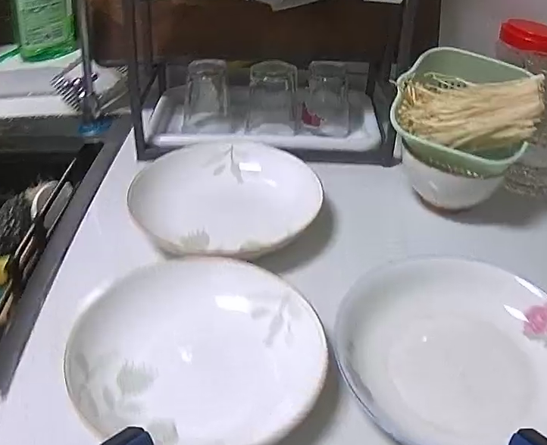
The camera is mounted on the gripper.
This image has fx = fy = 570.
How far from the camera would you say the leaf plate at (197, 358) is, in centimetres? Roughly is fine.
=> 42 cm.
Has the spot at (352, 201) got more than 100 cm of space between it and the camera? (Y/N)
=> N.
